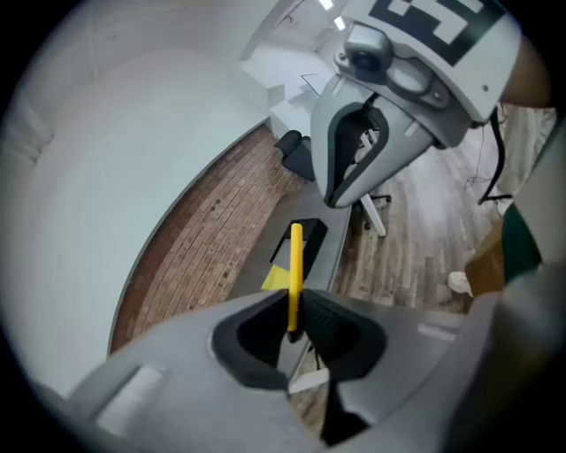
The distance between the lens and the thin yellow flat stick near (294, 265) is 5 in.
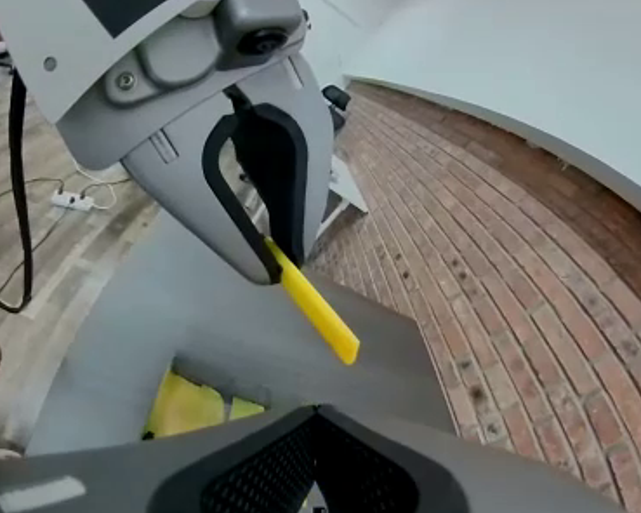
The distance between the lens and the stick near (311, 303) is 5 in.
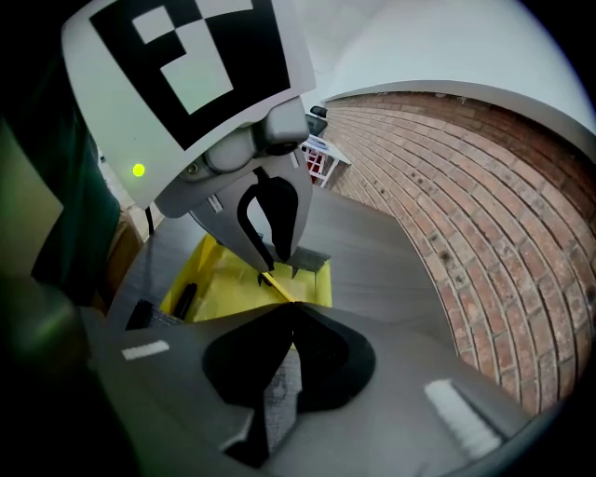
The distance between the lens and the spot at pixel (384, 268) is 13 in.
